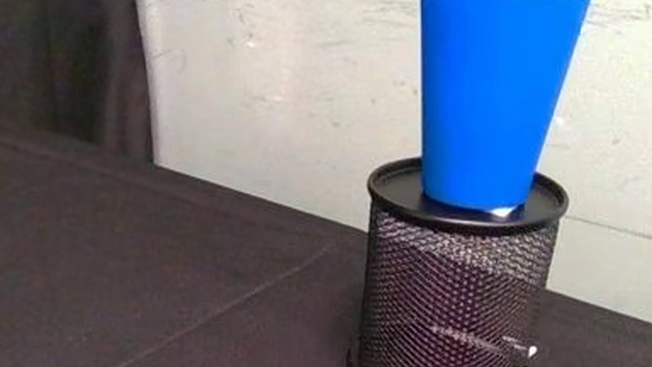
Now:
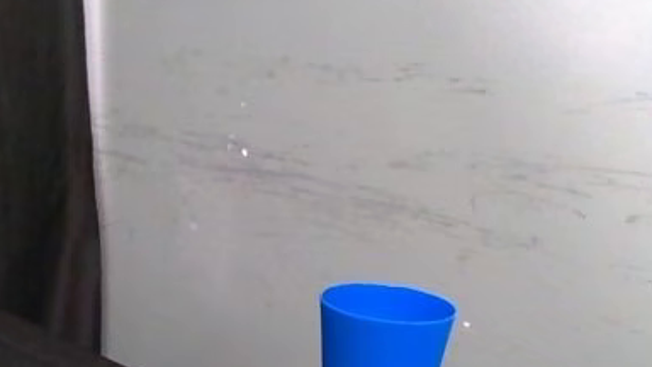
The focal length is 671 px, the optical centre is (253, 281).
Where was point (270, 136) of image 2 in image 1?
out of view
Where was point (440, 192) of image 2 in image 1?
out of view
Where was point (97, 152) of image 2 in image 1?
out of view
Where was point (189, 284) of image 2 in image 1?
[247, 110]
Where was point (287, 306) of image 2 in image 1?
[355, 122]
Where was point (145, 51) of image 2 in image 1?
out of view
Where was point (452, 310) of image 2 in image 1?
out of view
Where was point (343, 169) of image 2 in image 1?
out of view
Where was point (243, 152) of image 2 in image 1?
out of view
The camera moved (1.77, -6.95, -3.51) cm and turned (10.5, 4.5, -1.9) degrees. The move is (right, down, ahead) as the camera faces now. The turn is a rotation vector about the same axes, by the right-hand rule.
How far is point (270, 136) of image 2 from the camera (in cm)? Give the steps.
In image 1: out of view, so can't triangulate
Estimated depth ~ 82.7 cm
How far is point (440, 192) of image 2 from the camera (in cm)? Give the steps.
In image 1: out of view, so can't triangulate
Estimated depth ~ 69.7 cm
